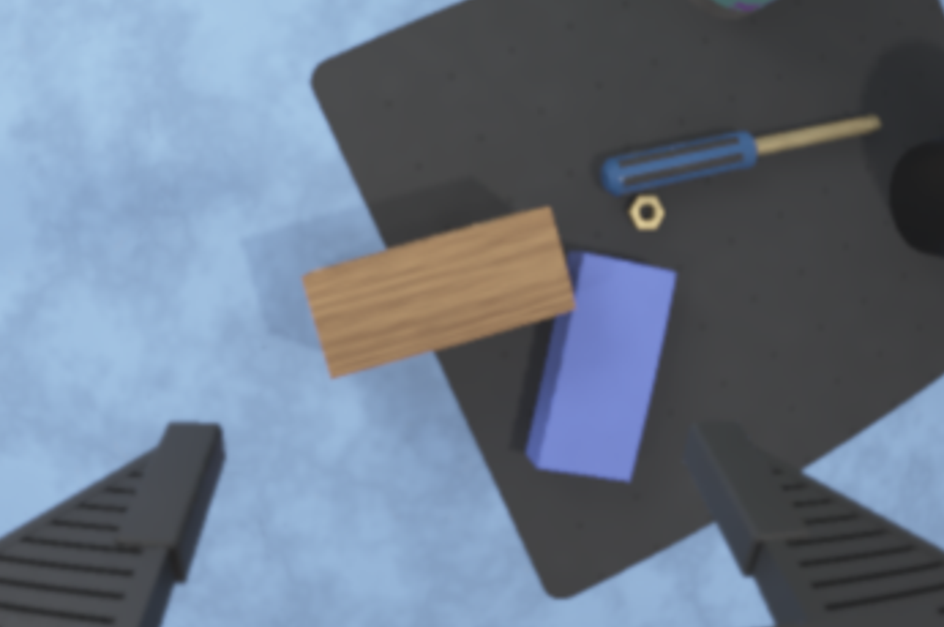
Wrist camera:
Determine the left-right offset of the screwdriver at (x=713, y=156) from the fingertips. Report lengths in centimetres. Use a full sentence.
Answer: To be in line with the screwdriver at (x=713, y=156), the fingertips should slide 12.2cm to the right.
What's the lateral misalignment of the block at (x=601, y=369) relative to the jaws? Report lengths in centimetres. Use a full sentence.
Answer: Taken left-right from the claw, the block at (x=601, y=369) is located 7.1cm to the right.
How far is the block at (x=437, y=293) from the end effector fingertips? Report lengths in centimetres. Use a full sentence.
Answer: The block at (x=437, y=293) lies roughly 15.0cm from the fingertips.
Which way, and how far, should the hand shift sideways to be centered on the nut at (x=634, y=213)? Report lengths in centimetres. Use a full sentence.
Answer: Compared with the fingertips, the nut at (x=634, y=213) sits off to the side by 8.9cm to the right.
